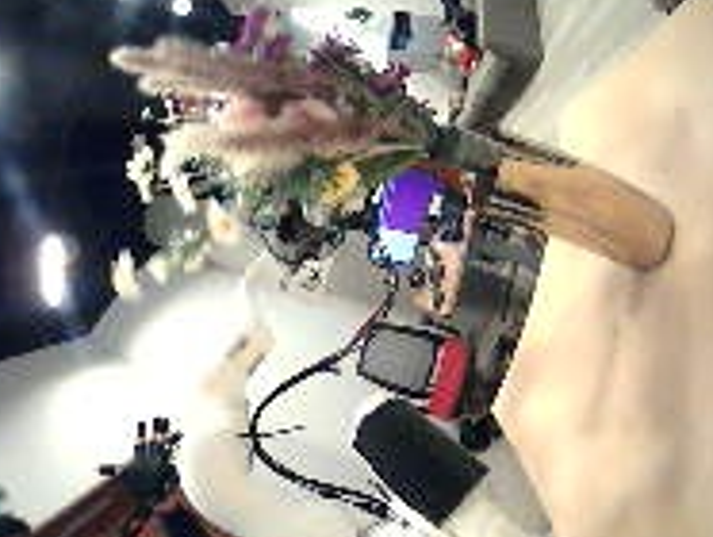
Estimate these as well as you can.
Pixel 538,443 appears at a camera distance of 17 inches.
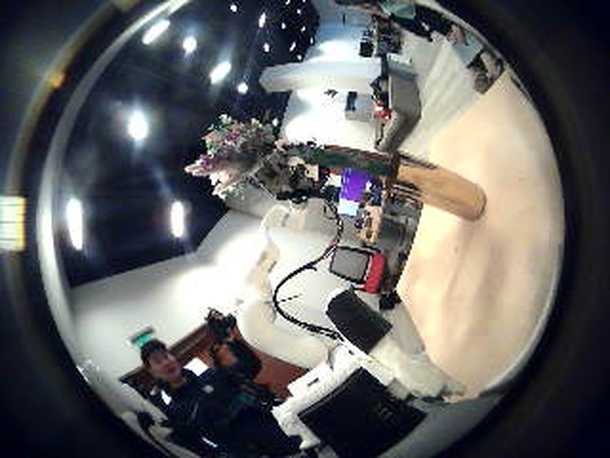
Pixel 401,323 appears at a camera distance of 48 inches.
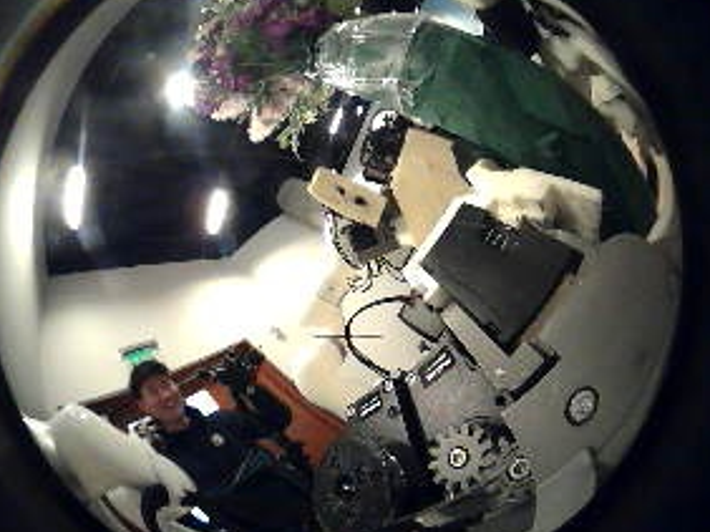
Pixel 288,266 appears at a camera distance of 103 inches.
